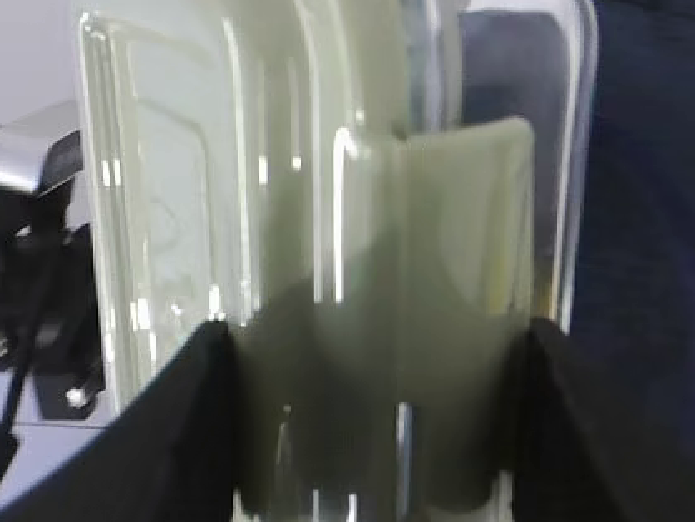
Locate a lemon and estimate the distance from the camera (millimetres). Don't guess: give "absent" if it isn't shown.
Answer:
absent
